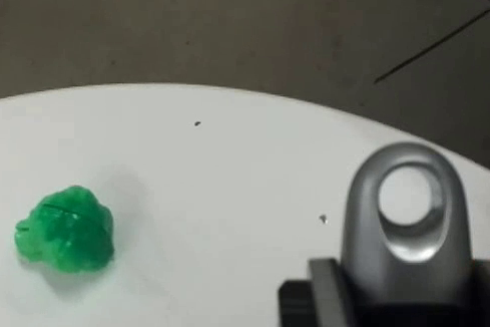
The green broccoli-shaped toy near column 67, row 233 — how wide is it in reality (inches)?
Probably around 2 in.
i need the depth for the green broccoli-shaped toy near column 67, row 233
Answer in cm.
Looks like 42 cm.
